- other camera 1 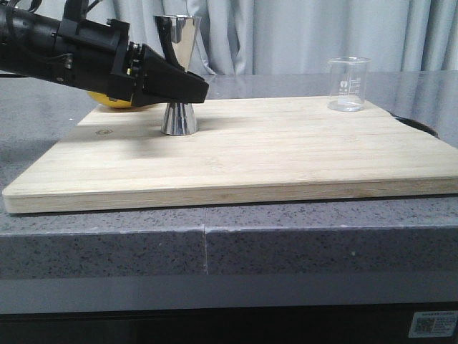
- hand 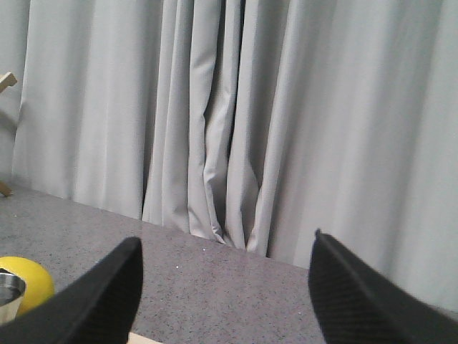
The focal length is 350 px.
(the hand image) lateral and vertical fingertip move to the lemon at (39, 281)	Left 20.7 centimetres, down 18.4 centimetres
